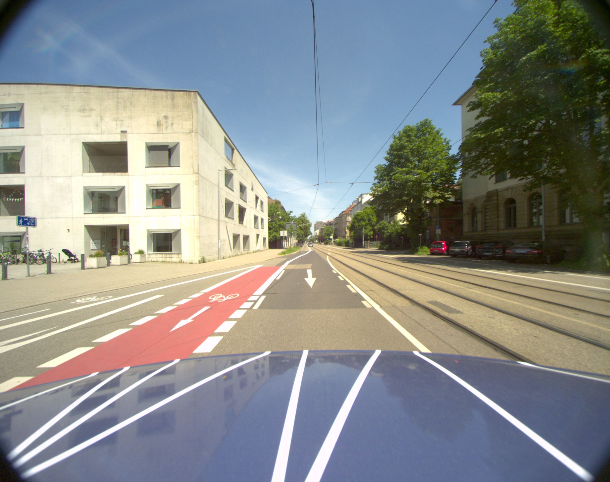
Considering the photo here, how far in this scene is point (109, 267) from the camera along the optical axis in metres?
14.0

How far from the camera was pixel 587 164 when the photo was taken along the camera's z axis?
9646 mm

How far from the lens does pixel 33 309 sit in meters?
6.05

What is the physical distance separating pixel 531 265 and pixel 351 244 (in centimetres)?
5042

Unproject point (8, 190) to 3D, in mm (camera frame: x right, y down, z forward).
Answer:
(-24799, -4432, 17866)

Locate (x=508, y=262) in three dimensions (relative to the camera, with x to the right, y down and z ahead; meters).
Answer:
(12.89, 1.21, 13.64)

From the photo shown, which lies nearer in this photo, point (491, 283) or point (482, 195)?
point (491, 283)

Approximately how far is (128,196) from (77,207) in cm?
407

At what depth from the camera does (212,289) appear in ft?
26.7

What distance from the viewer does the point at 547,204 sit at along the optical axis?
1732cm

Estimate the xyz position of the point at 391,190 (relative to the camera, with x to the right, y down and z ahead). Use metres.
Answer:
(11.24, -6.94, 28.06)

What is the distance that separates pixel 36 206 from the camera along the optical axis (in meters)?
16.9

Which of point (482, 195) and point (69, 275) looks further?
point (482, 195)

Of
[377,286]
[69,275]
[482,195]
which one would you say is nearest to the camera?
[377,286]

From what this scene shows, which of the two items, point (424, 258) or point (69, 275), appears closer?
point (69, 275)

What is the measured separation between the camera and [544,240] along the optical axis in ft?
56.4

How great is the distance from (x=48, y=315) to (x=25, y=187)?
2026cm

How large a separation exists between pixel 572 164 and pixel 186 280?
63.1ft

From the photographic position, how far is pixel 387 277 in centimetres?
1058

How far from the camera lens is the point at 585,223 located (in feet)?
34.6

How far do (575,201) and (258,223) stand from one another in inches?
1359

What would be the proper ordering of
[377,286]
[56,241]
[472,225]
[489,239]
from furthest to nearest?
[472,225]
[489,239]
[56,241]
[377,286]

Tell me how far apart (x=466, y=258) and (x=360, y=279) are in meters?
16.5
